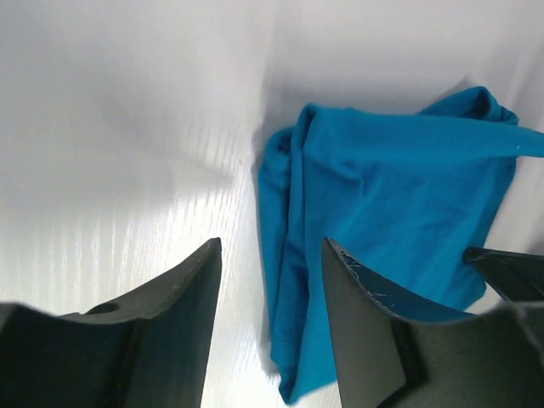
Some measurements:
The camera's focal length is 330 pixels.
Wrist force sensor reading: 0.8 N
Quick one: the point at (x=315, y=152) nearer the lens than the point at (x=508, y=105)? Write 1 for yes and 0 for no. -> 1
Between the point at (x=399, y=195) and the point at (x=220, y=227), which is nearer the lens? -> The point at (x=220, y=227) is closer.
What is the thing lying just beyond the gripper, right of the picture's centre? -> A piece of folded fabric
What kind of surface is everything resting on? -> It is resting on a plain, pale, whitish surface.
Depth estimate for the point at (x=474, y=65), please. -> Around 24.5 centimeters.
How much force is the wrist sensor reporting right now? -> The wrist sensor is reporting 0.8 N.
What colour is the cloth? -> The cloth is a teal blue.
